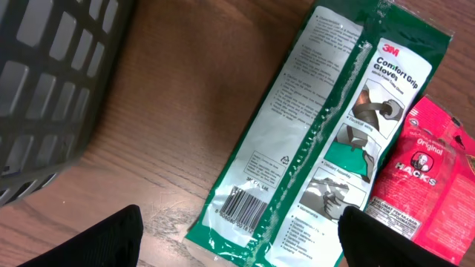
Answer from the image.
**Question:** In image terms, is the red snack bag at x=423, y=197 left of the end effector? Reply YES or NO.
**Answer:** NO.

**Question:** Along the gripper's forward direction, how far do the fingertips have left to the green glove package at x=367, y=53, in centimetres? Digits only.
**Answer:** 17.0

**Question:** What's the planar correction from the current tool axis to the green glove package at x=367, y=53, in centimetres? Digits only. Positive means right and down.
**Answer:** +12.3, -4.1

